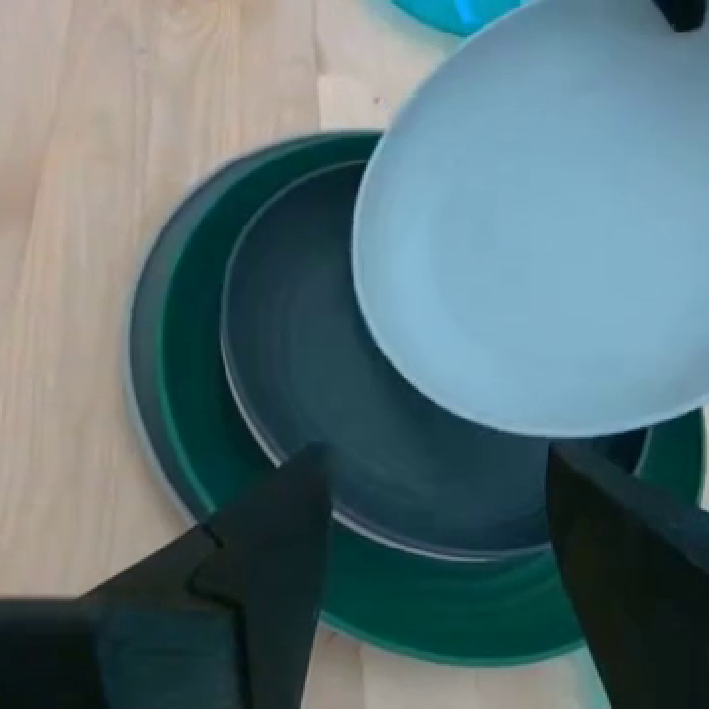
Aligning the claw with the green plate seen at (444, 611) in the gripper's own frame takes 1 centimetre to the right and 10 centimetres down.
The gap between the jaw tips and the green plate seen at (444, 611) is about 13 centimetres.
